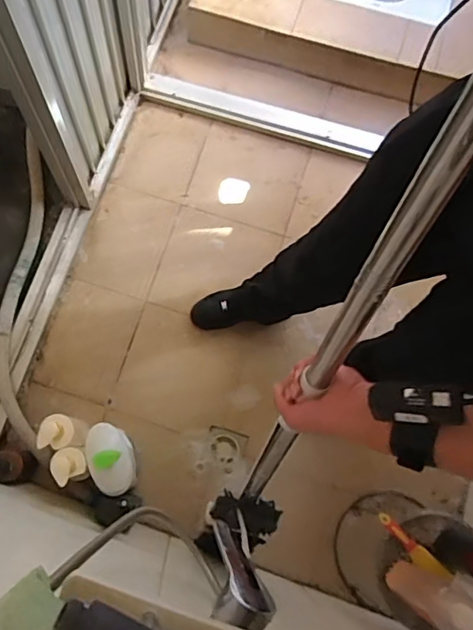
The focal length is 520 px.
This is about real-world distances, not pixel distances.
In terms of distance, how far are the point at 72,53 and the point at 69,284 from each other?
579 mm

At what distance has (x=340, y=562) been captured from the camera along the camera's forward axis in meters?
1.27

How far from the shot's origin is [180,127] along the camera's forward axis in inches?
60.07

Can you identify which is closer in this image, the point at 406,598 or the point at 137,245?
the point at 406,598

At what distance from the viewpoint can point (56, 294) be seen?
1.35 meters

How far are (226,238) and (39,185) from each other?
525 mm

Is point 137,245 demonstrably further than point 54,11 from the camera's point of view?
Yes

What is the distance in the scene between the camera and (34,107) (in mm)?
1007

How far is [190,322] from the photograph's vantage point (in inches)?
54.81

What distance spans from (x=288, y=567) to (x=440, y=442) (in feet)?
3.10

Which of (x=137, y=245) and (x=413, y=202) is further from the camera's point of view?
(x=137, y=245)

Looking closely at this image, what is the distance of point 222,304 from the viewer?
134.1 cm

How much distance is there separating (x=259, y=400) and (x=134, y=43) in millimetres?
1061

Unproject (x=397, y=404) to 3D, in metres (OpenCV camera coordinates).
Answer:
(0.132, 0.074, 0.458)

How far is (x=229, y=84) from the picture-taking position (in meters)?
1.57

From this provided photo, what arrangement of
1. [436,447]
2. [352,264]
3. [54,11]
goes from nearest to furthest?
[436,447] → [352,264] → [54,11]

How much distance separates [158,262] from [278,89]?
640mm

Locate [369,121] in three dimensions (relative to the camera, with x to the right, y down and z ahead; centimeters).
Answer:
(36.3, -54.5, 153.3)

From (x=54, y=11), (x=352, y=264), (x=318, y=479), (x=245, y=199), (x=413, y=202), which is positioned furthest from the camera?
(x=245, y=199)

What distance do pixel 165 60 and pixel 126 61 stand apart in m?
0.15

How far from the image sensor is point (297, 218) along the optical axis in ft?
4.89

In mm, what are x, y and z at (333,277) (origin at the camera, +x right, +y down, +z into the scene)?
(158, -64, 911)

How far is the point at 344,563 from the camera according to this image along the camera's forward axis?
1.27 metres
